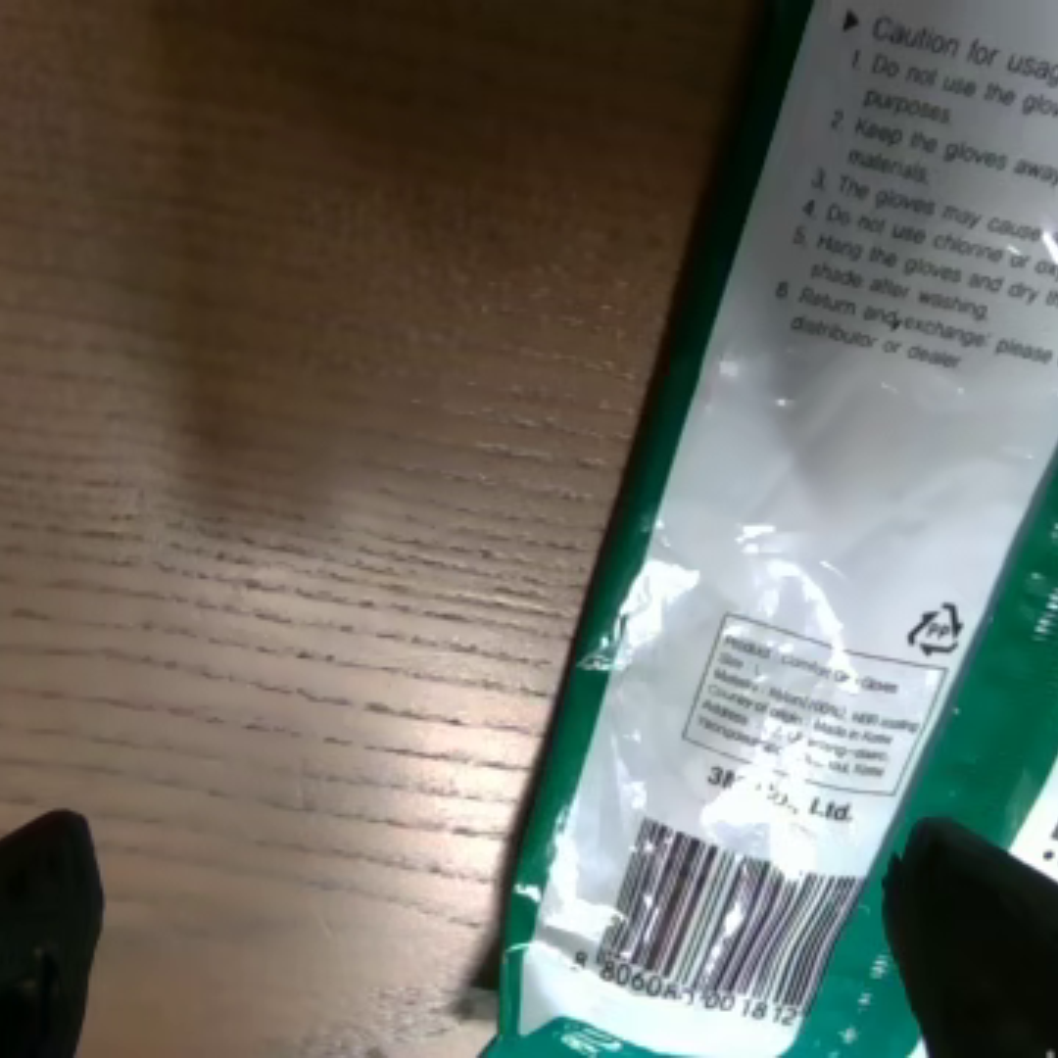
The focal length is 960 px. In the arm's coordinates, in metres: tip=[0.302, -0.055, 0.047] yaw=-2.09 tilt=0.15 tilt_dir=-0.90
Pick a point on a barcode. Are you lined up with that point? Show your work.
Barcode: at (727, 927)
Where the gripper would land: (463, 641)
Offset right in the image ~ 0.041 m
Offset up in the image ~ -0.046 m
Image right, in the arm's axes = (cos(yaw), sin(yaw)) = (cos(-2.09), sin(-2.09)) = (-0.496, -0.868)
Image up, in the arm's axes = (-sin(yaw), cos(yaw)) = (0.868, -0.496)
Move = offset right * image right + offset up * image up = 0.041 * (-0.496, -0.868) + (-0.046) * (0.868, -0.496) = (-0.060, -0.013) m
New position = tip + move = (0.302, -0.055) + (-0.060, -0.013) = (0.242, -0.068) m
Length of the move = sqrt((-0.060)**2 + (-0.013)**2) = 0.061 m
Lined up (within 0.02 m)? 0.061 >= 0.02, so no
